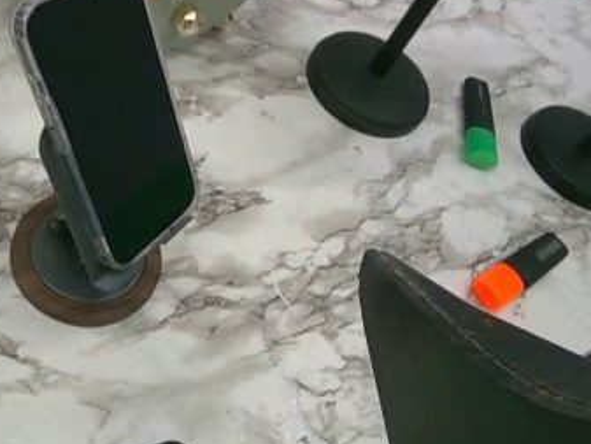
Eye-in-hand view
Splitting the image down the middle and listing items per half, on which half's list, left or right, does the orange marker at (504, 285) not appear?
Left.
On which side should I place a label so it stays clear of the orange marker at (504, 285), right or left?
Left.
